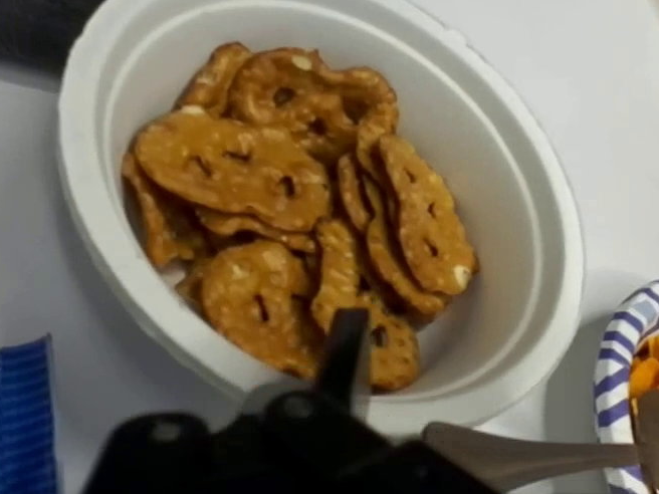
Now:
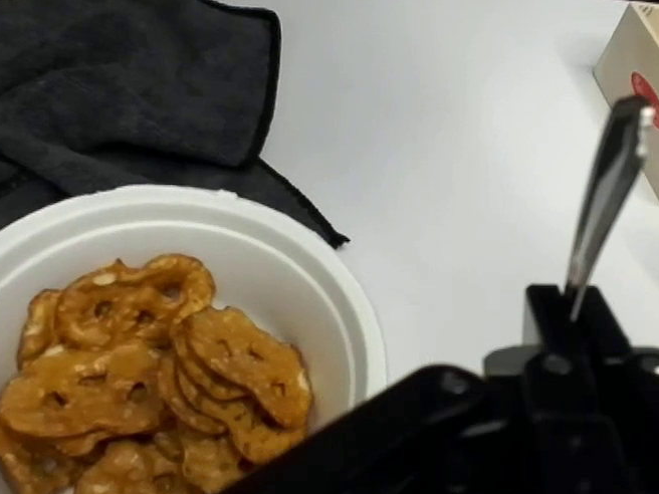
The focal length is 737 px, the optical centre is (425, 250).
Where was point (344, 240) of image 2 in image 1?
hidden
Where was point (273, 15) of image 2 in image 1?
out of view
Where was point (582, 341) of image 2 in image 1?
on the gripper
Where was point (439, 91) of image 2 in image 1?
out of view
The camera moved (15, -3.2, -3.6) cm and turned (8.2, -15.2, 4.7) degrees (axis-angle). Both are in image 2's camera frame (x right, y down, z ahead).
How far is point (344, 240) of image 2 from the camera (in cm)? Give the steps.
Match in image 1: hidden, so can't triangulate
Depth ≈ 37.0 cm
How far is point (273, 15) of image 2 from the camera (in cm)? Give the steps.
Match in image 1: out of view, so can't triangulate
Depth ≈ 45.8 cm
